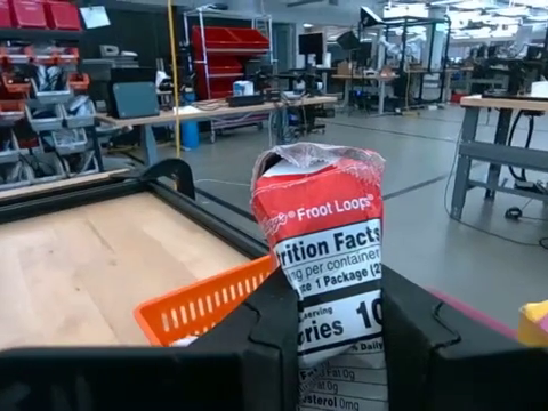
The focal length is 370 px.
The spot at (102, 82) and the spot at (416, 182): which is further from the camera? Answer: The spot at (416, 182) is deeper.
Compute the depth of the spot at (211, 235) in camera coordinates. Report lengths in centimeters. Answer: The camera is 49.1 centimeters from the spot at (211, 235).
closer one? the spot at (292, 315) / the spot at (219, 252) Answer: Closer: the spot at (292, 315)
